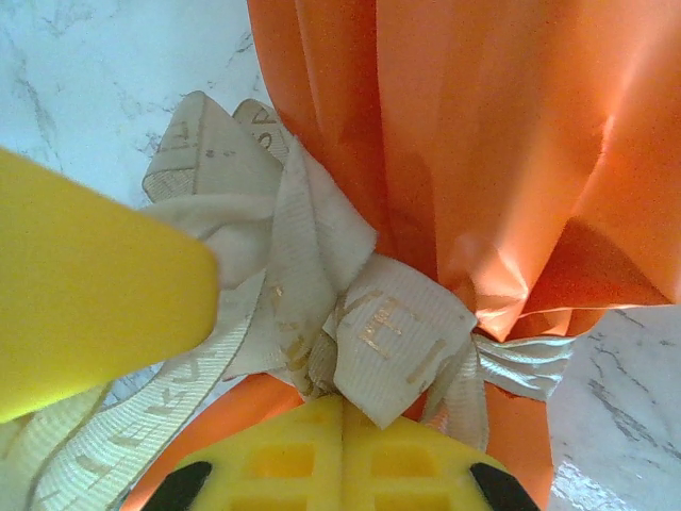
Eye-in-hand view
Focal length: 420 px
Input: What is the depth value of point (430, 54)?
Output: Seen from the camera, point (430, 54) lies at a depth of 0.063 meters.
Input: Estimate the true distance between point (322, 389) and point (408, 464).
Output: The distance separating point (322, 389) and point (408, 464) is roughly 0.024 meters.
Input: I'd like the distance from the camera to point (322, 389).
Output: From the viewpoint of this photo, point (322, 389) is 0.087 meters away.
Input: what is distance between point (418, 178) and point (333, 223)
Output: The direct distance between point (418, 178) and point (333, 223) works out to 0.017 meters.
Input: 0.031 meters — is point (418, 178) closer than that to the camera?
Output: No.
